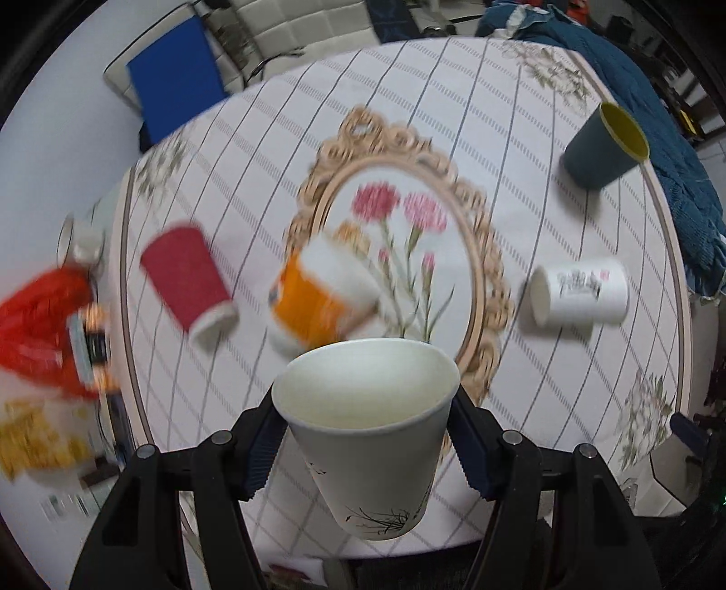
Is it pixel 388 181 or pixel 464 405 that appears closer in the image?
pixel 464 405

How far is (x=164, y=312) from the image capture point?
30.2cm

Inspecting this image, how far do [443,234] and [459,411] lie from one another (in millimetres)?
202

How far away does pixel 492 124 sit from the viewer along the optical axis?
249 millimetres

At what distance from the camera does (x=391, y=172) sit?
26.4cm

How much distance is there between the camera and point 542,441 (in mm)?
231

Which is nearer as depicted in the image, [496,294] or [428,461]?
[428,461]

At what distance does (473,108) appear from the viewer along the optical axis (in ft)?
0.827

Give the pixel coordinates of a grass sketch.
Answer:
(386, 521)

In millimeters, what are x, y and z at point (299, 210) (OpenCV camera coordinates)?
(-69, -103, 277)

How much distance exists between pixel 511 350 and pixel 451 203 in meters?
0.156

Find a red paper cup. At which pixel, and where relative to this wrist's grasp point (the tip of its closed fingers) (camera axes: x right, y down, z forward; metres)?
(188, 282), offset (-0.168, -0.060, 0.097)

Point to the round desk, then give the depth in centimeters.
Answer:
(522, 136), 24.3 centimeters

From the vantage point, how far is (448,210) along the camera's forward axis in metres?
0.254

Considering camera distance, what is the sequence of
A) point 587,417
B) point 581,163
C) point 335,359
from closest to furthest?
point 335,359 → point 581,163 → point 587,417

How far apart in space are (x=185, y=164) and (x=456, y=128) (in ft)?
1.222

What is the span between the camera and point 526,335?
0.787ft

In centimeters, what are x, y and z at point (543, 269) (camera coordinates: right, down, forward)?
(15.4, -3.3, 20.2)

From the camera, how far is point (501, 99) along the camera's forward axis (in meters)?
0.247

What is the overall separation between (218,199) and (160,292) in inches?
5.47
